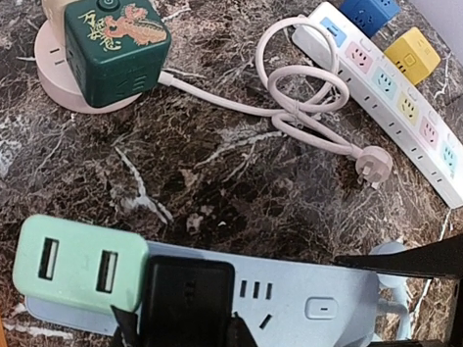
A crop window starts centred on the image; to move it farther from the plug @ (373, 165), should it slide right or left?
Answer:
left
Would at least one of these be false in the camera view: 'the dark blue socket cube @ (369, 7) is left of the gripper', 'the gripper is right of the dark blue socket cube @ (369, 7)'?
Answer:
yes
